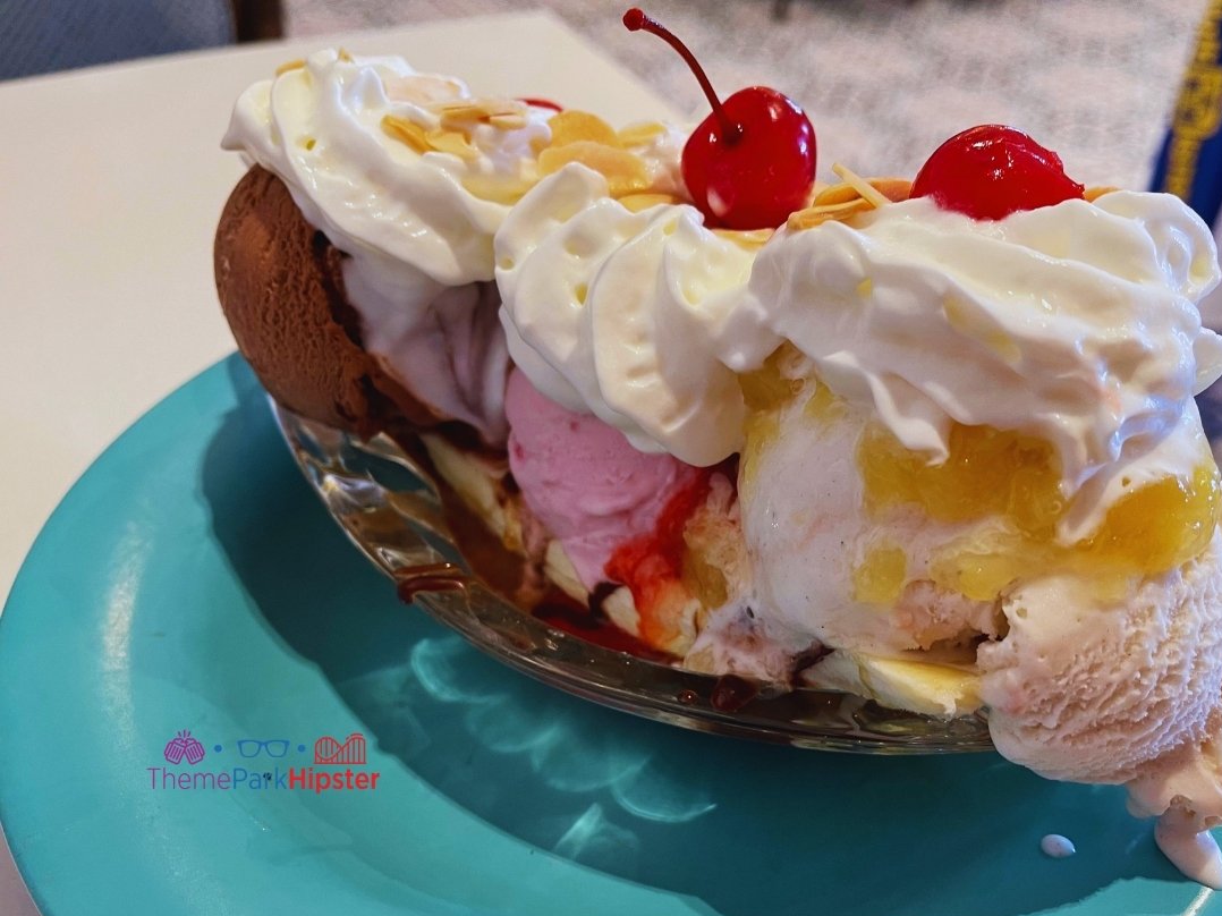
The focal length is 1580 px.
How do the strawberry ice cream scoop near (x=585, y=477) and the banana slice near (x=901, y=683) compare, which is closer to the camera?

the banana slice

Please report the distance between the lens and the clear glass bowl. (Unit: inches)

11.3 inches

